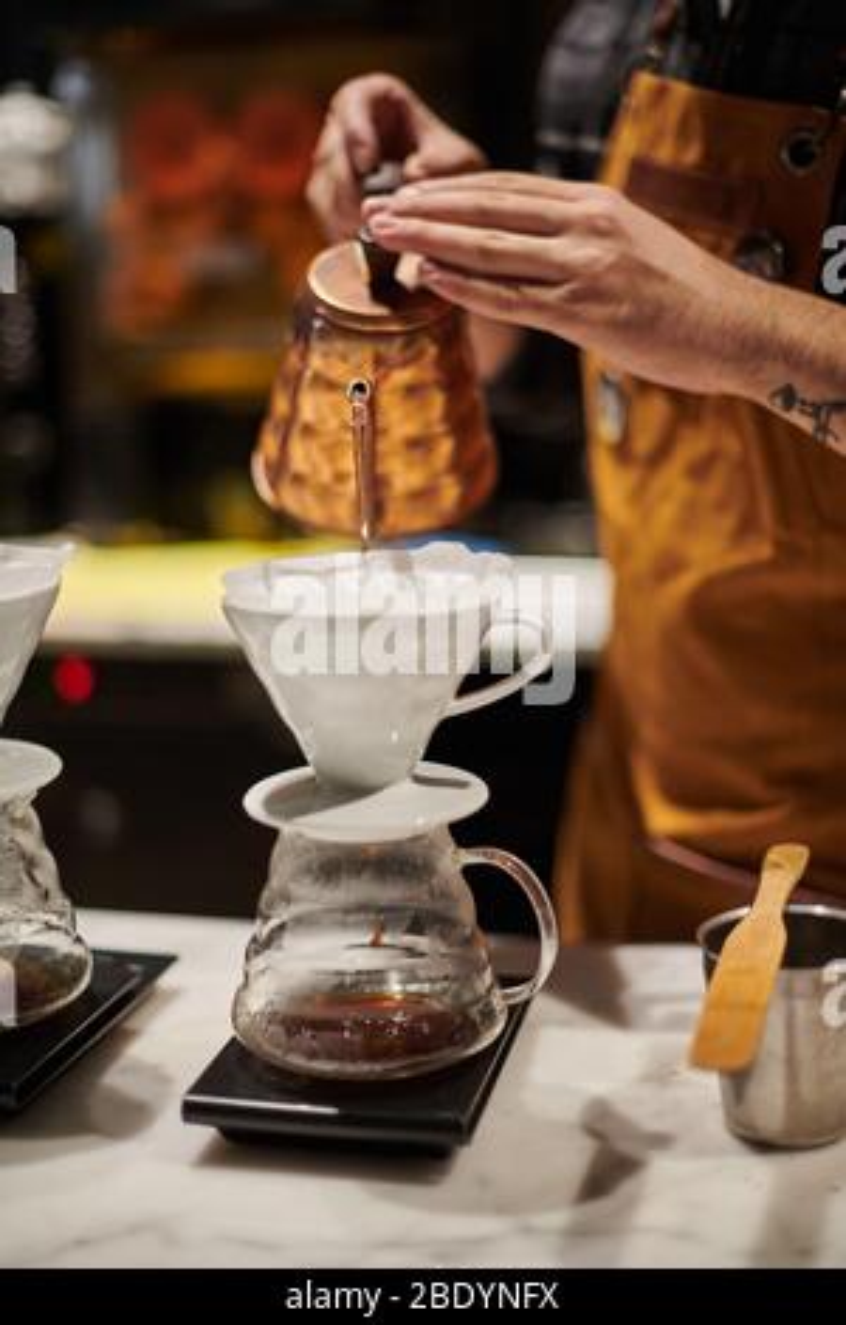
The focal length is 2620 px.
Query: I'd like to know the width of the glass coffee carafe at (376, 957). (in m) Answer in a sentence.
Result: Measured across, the glass coffee carafe at (376, 957) comes to 0.140 m.
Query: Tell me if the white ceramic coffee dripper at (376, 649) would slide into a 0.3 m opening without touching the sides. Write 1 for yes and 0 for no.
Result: 1
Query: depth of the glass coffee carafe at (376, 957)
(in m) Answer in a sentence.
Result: From the look of it, the glass coffee carafe at (376, 957) is 1.121 m from the camera.
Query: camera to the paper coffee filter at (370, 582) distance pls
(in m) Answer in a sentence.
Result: From the look of it, the paper coffee filter at (370, 582) is 1.139 m from the camera.
